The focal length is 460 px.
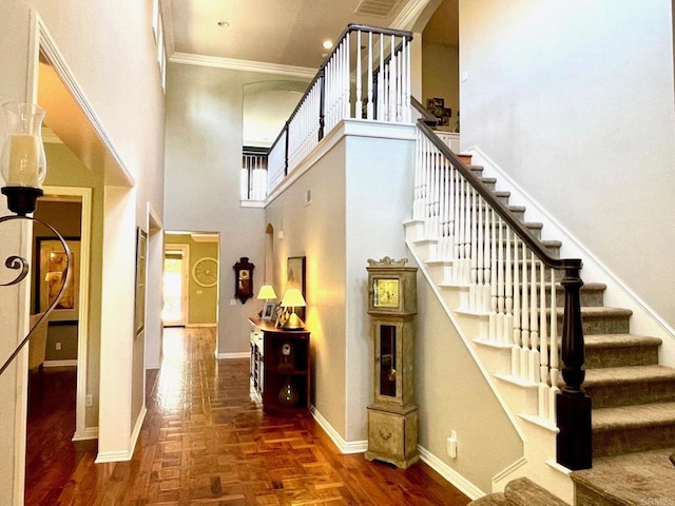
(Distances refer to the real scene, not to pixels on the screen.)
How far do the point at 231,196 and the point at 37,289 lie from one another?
3.55 meters

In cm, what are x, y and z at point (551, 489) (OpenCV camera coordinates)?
(112, 124, 242)

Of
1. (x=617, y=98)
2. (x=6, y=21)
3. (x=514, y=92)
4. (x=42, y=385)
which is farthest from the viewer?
(x=42, y=385)

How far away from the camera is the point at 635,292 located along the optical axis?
3361 mm

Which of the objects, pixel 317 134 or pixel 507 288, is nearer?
pixel 507 288

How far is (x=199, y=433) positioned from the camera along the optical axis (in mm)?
4434

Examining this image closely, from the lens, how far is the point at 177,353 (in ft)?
29.7

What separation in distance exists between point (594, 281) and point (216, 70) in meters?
7.57

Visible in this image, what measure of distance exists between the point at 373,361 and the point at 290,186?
3.36 metres

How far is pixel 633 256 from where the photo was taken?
11.0ft

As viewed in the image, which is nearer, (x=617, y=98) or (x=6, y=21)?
(x=6, y=21)

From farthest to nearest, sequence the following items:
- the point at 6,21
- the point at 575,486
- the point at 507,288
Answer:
1. the point at 507,288
2. the point at 575,486
3. the point at 6,21

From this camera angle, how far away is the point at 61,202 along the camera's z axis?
24.5ft

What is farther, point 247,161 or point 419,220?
point 247,161

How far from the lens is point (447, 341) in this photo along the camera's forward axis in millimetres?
3463

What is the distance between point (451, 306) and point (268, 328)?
8.52 ft

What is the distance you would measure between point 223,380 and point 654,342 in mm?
5376

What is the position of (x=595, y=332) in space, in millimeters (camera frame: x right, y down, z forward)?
(1833, 566, 3285)

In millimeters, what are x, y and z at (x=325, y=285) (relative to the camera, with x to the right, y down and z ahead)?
(-123, 326, 4684)

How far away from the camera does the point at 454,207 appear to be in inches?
137

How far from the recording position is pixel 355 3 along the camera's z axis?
687cm

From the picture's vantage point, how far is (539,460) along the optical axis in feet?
8.24

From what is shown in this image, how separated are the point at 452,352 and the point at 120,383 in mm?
2720
